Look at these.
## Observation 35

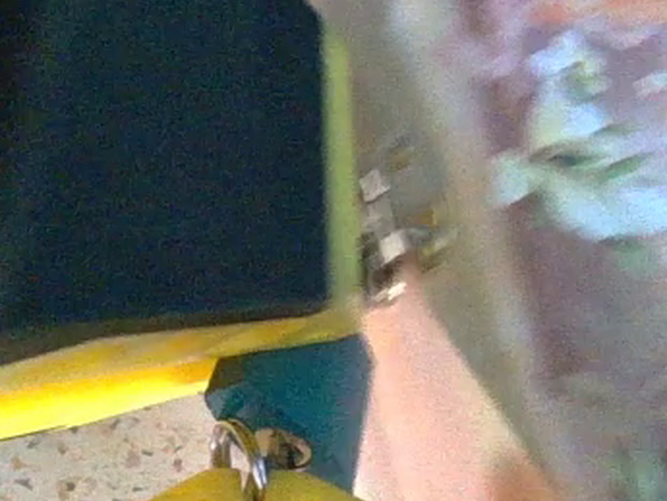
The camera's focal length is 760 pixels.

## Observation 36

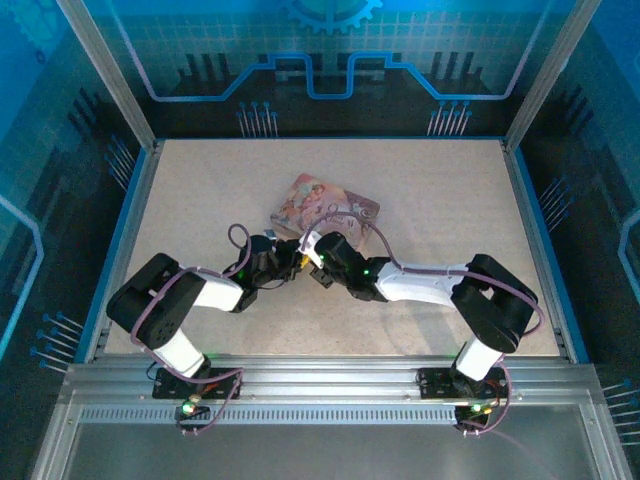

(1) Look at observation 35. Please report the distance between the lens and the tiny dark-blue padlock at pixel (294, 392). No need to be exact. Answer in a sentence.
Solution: From the lens, the tiny dark-blue padlock at pixel (294, 392) is about 95 mm away.
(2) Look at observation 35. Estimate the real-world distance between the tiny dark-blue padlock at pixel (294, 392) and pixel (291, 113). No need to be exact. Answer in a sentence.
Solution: Pixel (291, 113) lies at a distance from the tiny dark-blue padlock at pixel (294, 392) of about 35 mm.
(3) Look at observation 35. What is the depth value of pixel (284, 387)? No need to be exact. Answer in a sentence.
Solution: Pixel (284, 387) is at a depth of 94 mm.
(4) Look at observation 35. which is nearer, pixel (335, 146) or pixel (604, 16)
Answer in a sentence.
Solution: Comparing how far pixel (335, 146) and pixel (604, 16) are from the camera, the nearer is pixel (335, 146).
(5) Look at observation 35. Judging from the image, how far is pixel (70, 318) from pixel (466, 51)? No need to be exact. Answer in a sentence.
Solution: From pixel (70, 318) to pixel (466, 51) it is 86 mm.
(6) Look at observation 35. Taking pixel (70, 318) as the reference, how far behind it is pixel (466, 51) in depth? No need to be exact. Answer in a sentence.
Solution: The range offset of pixel (466, 51) beyond pixel (70, 318) is 67 mm.
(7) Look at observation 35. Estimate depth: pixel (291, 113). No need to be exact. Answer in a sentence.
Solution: Pixel (291, 113) appears at a camera distance of 81 mm.
